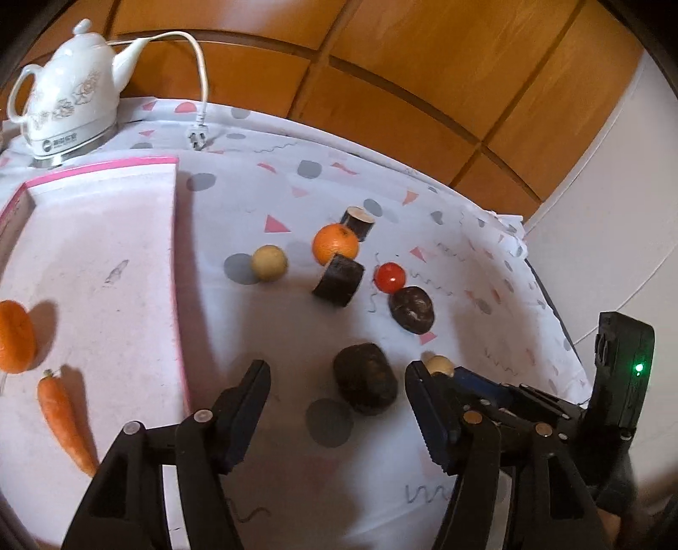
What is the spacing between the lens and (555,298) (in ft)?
1.87

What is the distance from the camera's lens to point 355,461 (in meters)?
0.13

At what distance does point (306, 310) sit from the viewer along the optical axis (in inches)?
7.30

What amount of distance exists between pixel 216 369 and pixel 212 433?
0.07m

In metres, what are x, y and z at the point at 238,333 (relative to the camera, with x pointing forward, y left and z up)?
(0.151, 0.060, -0.024)

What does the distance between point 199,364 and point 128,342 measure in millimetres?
46

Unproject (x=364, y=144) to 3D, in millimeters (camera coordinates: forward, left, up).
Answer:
(425, -52, 280)

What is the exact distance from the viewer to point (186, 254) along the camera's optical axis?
163 mm

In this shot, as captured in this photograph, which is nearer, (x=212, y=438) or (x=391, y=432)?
(x=212, y=438)

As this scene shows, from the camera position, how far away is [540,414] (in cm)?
13.6

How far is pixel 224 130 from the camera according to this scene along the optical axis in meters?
0.31

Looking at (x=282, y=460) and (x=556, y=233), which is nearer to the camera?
(x=282, y=460)

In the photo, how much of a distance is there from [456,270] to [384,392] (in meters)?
0.27

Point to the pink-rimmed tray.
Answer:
(106, 237)

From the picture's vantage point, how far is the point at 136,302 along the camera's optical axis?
12.6 cm

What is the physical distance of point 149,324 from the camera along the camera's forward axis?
12.4 centimetres

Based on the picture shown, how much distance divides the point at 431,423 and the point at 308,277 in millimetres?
151

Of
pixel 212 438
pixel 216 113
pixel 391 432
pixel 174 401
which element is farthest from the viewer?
pixel 216 113
